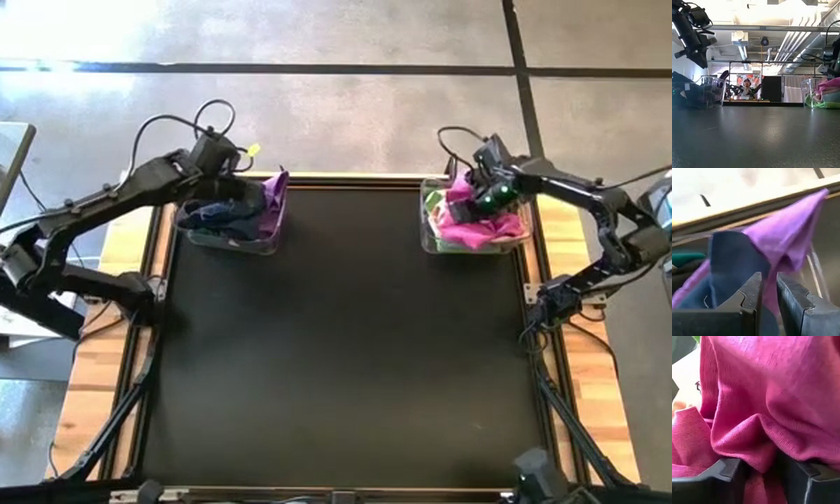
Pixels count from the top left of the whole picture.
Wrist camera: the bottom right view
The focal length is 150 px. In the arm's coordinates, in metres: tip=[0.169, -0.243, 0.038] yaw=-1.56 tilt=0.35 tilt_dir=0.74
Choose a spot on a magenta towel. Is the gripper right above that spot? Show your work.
Magenta towel: at (783, 406)
Where the gripper would land: (763, 445)
Error right in the image: about 0.013 m
Error up in the image: about 0.029 m
Image right, in the arm's axes = (cos(yaw), sin(yaw)) = (cos(-1.56), sin(-1.56)) = (0.011, -1.000)
Image up, in the arm's axes = (-sin(yaw), cos(yaw)) = (1.000, 0.011)
Move = error right * image right + error up * image up = 0.013 * (0.011, -1.000) + 0.029 * (1.000, 0.011) = (0.029, -0.013) m
Goal = tip + move = (0.169, -0.243) + (0.029, -0.013) = (0.198, -0.256) m
Distance to move = sqrt(0.029^2 + (-0.013)^2) = 0.032 m
Lined up (within 0.02 m)? 0.032 >= 0.02, so no
